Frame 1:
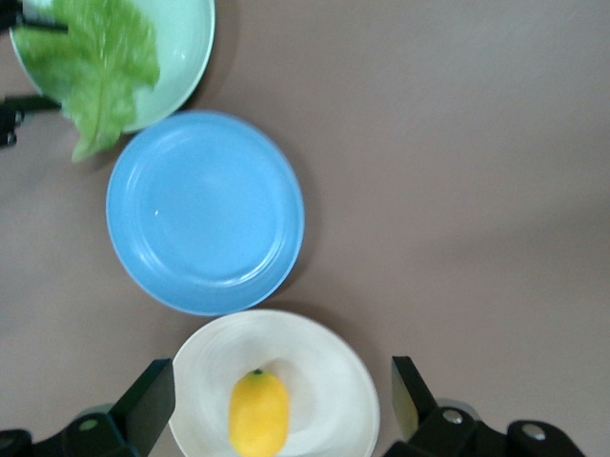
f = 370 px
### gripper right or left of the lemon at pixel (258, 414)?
Right.

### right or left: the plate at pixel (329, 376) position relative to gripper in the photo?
Right.

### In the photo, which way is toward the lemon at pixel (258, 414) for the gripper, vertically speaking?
Down.

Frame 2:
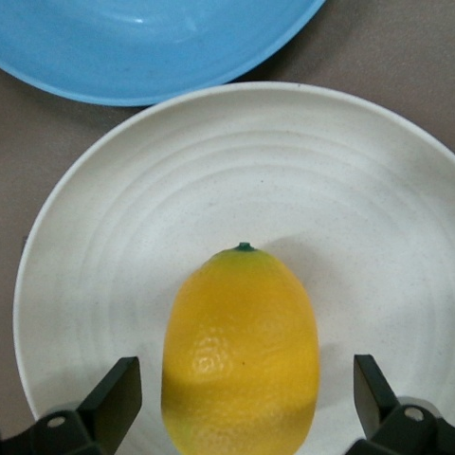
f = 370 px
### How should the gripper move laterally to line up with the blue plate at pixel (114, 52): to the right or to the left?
Left.

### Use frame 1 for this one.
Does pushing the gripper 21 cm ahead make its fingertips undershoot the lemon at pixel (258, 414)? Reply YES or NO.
NO.

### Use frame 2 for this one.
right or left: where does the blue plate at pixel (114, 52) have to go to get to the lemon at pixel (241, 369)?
Right.

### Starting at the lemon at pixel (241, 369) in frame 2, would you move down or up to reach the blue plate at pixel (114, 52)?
Up.

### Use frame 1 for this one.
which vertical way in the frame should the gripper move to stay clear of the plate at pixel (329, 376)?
Up.

